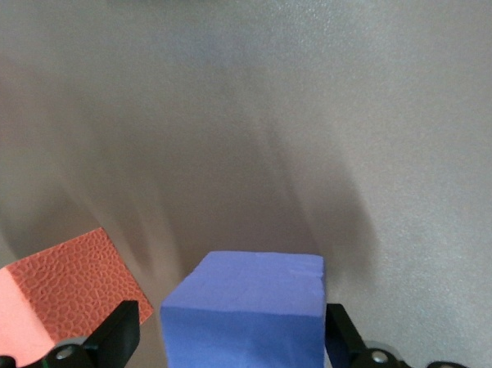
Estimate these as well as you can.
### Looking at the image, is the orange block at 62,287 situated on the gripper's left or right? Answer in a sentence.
The side of the gripper that the orange block at 62,287 is on is the left.

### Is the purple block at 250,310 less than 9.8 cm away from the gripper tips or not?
yes

